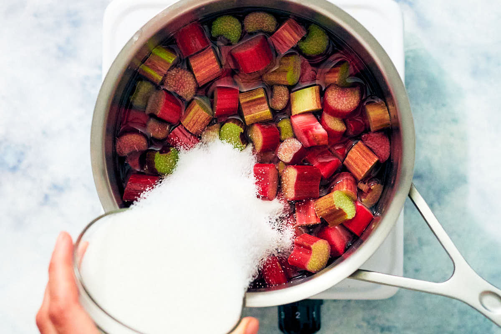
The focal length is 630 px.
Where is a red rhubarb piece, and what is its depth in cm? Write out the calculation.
Pixel: (252, 54)
Endpoints: (236, 62), (269, 46)
Size in the image = √((269 - 236)² + (62 - 46)²) = 37 px
Physical size ≈ 2.4 cm
Depth = focal length × physical size / size in the image = 630 × 2.4 / 37 = 40.9 cm
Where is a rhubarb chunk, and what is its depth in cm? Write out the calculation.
Pixel: (335, 208)
Endpoints: (315, 206), (355, 209)
Size in the image = √((355 - 315)² + (209 - 206)²) = 40 px
Physical size ≈ 2.6 cm
Depth = focal length × physical size / size in the image = 630 × 2.6 / 40 = 41.0 cm
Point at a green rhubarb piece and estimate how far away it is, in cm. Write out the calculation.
Pixel: (314, 41)
Endpoints: (304, 54), (322, 29)
Size in the image = √((322 - 304)² + (54 - 29)²) = 31 px
Physical size ≈ 2.0 cm
Depth = focal length × physical size / size in the image = 630 × 2.0 / 31 = 40.6 cm
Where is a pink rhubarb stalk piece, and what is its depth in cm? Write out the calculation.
Pixel: (308, 130)
Endpoints: (292, 115), (325, 145)
Size in the image = √((325 - 292)² + (145 - 115)²) = 45 px
Physical size ≈ 3.0 cm
Depth = focal length × physical size / size in the image = 630 × 3.0 / 45 = 42.0 cm
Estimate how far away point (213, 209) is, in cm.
39.0
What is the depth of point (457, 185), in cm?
46.4
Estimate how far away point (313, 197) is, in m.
0.421
